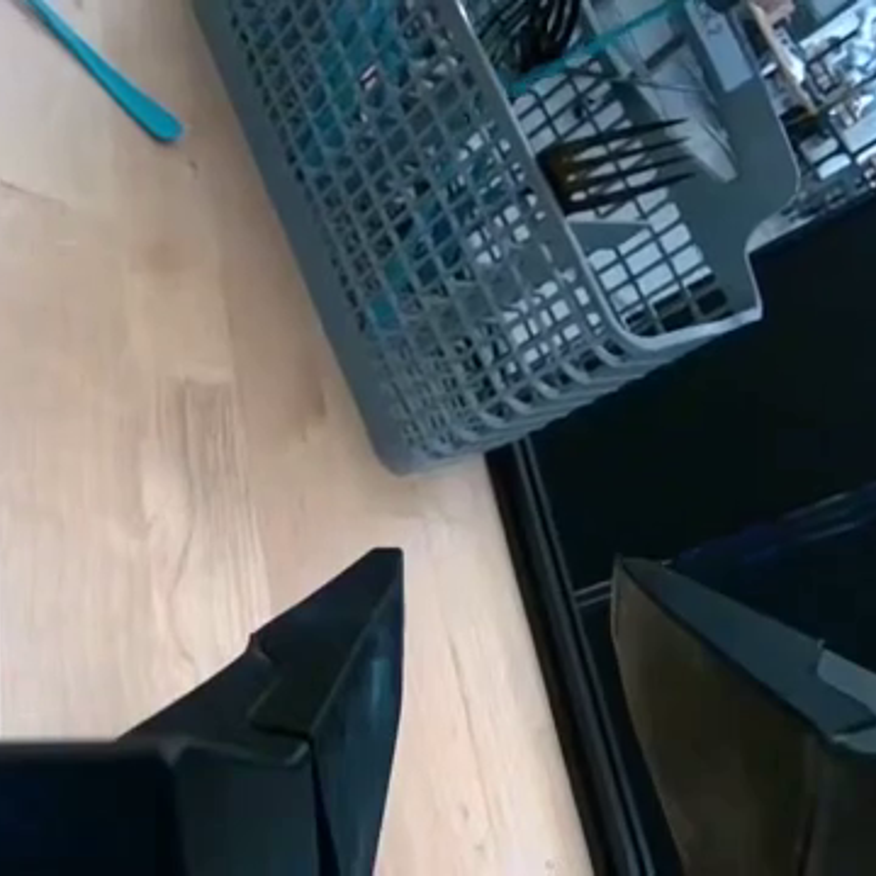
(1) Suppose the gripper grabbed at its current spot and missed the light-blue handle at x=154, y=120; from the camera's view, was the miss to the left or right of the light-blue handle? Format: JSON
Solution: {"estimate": "right"}
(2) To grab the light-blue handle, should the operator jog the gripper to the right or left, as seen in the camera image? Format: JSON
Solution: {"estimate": "left"}
